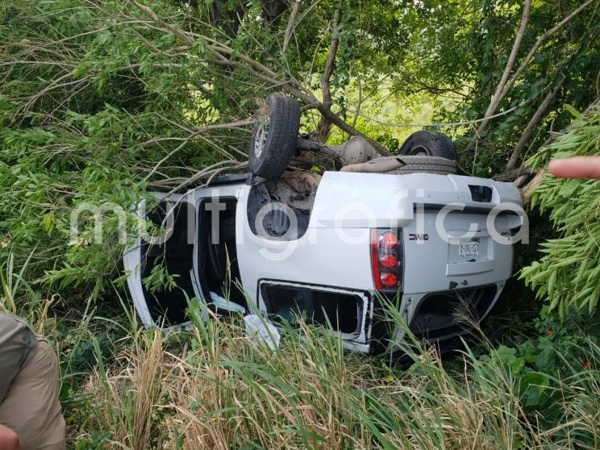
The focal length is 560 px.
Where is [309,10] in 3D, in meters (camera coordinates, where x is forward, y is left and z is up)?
(6.05, -0.10, 2.34)

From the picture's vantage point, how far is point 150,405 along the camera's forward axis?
9.58ft

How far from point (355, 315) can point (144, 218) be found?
174 centimetres

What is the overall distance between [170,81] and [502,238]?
3.11 meters

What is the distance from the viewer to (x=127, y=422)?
291 centimetres

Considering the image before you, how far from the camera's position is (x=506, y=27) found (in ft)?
19.0

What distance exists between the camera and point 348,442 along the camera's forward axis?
2424 millimetres

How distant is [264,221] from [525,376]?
2.19 metres

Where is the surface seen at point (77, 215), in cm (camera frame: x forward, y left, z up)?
(422, 169, 7)

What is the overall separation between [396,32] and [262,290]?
18.5ft

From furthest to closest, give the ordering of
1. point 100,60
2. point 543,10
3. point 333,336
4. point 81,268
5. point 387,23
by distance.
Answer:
1. point 387,23
2. point 543,10
3. point 100,60
4. point 81,268
5. point 333,336

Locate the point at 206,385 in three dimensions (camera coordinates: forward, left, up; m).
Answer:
(2.74, 0.46, -0.79)

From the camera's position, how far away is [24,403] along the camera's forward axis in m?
2.43

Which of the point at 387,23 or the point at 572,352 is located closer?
the point at 572,352

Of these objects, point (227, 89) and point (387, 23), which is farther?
point (387, 23)

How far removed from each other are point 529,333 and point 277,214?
2.30 m

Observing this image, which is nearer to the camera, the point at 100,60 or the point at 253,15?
the point at 100,60

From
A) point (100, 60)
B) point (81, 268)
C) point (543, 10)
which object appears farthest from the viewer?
point (543, 10)

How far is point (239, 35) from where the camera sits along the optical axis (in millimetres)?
5566

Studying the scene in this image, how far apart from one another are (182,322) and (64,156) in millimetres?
1836

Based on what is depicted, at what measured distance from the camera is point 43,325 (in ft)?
11.9

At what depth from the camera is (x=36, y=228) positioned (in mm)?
4256

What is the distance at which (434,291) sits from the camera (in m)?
3.52
